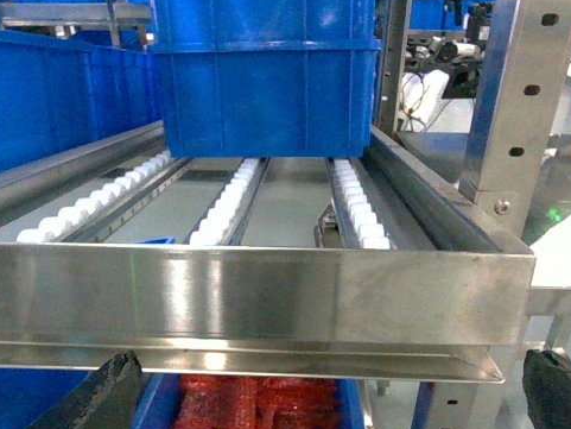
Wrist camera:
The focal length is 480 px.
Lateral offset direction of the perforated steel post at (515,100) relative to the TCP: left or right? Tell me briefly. Looks like right.
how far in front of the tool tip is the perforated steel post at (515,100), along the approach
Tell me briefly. That'd be 33.0 centimeters.
